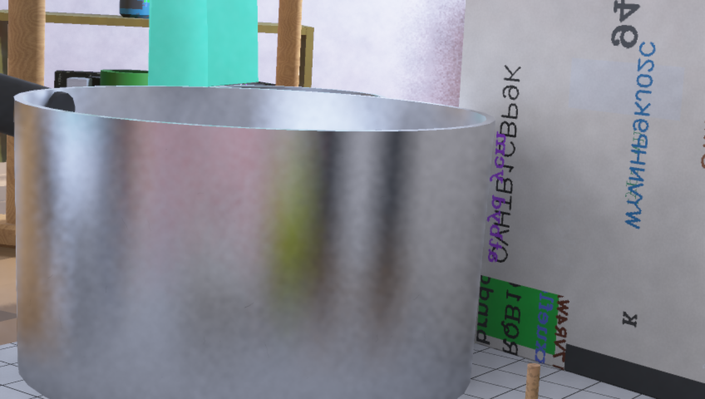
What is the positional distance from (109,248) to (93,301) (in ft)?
0.061

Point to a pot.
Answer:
[244,242]

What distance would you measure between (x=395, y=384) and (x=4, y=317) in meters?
0.197

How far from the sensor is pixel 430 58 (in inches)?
130.55

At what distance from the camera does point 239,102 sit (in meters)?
0.551

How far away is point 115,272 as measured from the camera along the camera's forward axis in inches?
15.89

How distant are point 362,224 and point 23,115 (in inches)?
4.69

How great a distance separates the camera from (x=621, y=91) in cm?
46.7

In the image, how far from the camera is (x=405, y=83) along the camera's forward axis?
10.876ft

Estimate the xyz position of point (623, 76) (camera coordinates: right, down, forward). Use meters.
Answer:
(0.096, -0.044, 0.466)

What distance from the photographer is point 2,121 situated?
49.4 centimetres

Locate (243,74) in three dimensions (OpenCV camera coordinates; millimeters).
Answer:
(-76, -86, 907)

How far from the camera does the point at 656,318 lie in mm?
462

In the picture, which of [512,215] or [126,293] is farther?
[512,215]

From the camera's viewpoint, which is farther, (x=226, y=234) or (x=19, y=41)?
(x=19, y=41)

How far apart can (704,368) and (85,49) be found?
9.367ft

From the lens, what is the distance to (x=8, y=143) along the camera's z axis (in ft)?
2.225

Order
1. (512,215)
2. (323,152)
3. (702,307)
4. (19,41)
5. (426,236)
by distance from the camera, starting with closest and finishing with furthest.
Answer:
(323,152) → (426,236) → (702,307) → (512,215) → (19,41)
